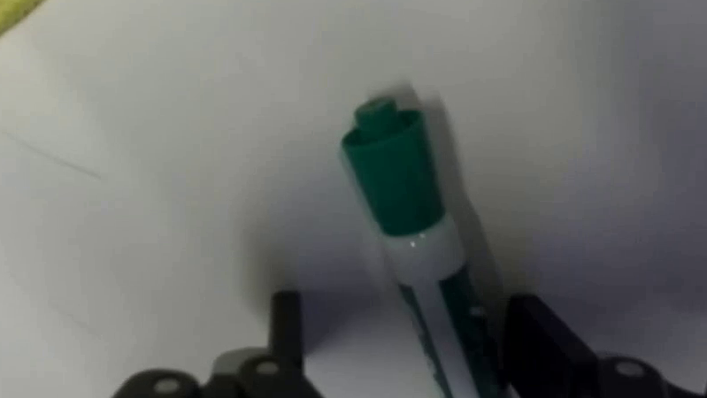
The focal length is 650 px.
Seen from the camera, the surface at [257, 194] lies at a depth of 6.0 in.
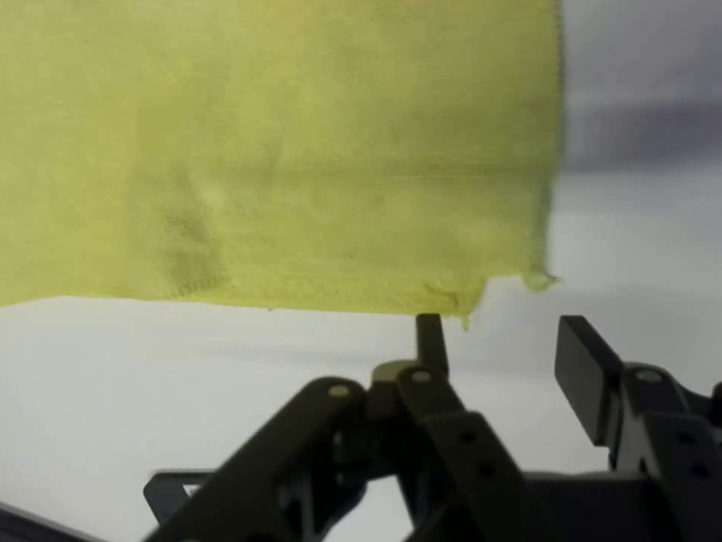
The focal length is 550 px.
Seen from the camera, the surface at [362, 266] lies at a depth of 9.5 in.
